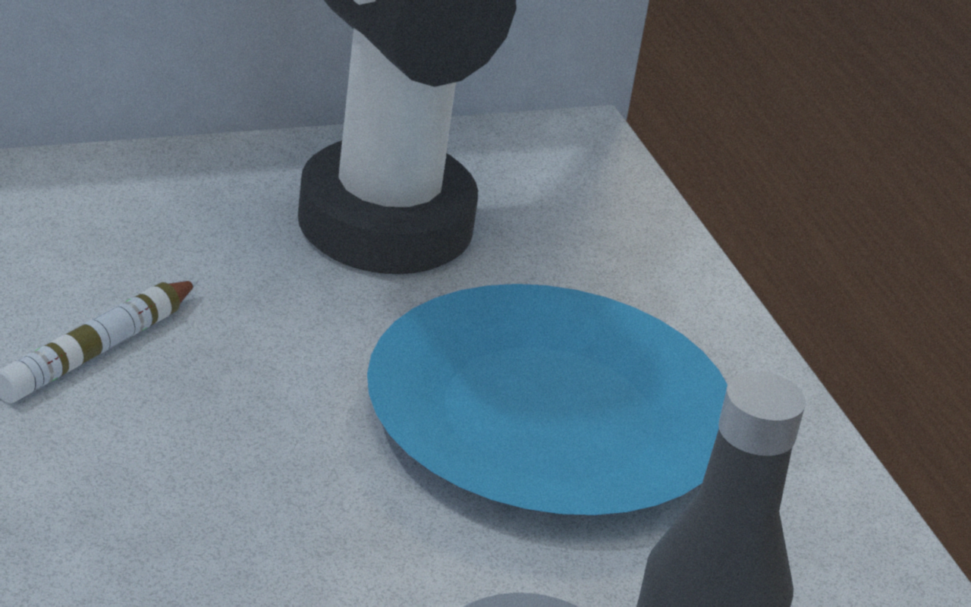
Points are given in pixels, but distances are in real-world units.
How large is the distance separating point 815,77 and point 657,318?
214.0 cm

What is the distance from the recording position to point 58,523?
41.05 inches

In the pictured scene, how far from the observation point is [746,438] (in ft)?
2.637

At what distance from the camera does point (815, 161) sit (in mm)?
3078

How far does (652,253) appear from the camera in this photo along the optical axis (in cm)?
130.6

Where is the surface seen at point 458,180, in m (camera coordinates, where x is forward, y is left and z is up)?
(1.279, 0.016, 0.073)

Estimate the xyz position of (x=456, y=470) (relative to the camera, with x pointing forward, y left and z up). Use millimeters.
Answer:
(1090, 15, -85)

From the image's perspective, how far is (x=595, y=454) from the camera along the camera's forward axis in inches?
44.59

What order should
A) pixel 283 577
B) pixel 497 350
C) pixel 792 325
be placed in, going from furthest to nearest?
pixel 792 325
pixel 497 350
pixel 283 577

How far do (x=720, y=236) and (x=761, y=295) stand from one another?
13.8cm

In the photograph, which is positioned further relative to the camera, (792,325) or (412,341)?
(792,325)

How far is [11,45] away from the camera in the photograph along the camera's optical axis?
1.271 meters

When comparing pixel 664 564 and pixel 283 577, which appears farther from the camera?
pixel 283 577

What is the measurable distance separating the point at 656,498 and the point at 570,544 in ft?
0.164

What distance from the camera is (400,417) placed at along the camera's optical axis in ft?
3.674

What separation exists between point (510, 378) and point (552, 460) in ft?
0.232

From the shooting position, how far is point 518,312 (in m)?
1.215

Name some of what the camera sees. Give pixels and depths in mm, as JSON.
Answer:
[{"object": "plate", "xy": [548, 398], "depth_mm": 1167}]
